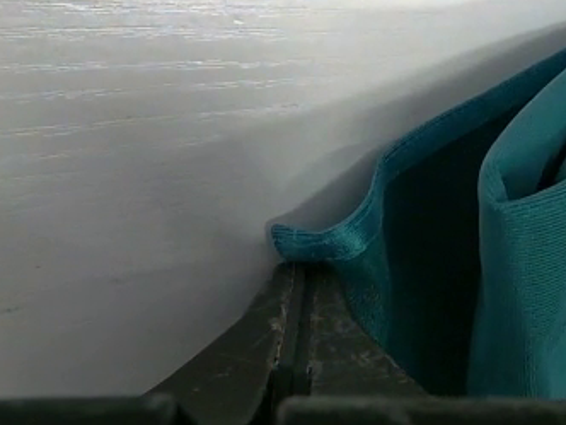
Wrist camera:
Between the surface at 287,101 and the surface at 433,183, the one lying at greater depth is the surface at 433,183.
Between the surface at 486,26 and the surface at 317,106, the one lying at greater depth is the surface at 486,26.
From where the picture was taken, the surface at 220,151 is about 0.133 m away.
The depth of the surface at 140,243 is 0.130 m.
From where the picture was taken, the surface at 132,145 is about 0.122 m away.
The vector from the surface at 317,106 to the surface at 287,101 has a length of 0.008 m.
